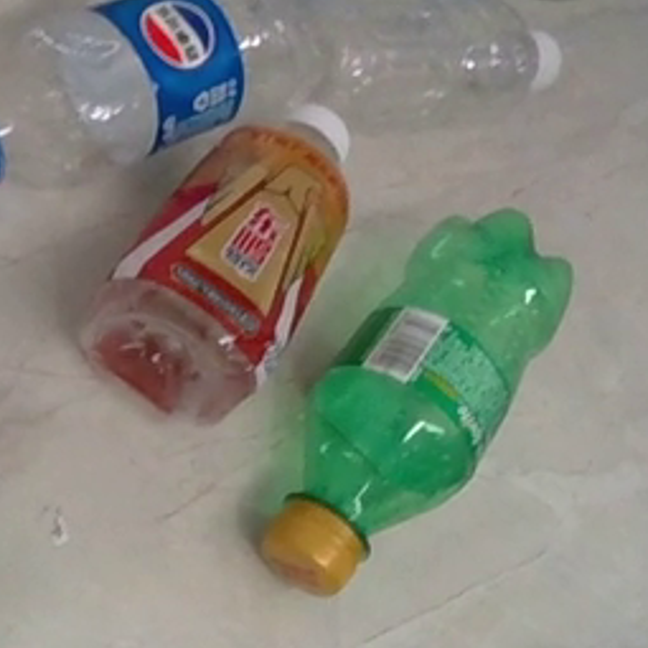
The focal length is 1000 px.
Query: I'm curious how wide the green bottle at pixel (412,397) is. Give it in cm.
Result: Around 6 cm.
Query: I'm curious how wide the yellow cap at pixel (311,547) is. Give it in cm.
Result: Around 3 cm.
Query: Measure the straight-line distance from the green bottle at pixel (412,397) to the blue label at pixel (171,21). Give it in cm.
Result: Around 15 cm.
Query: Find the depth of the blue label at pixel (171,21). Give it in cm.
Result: Around 34 cm.
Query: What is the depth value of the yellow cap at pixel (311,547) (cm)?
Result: Around 31 cm.
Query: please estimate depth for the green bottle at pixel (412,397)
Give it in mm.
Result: Around 324 mm.
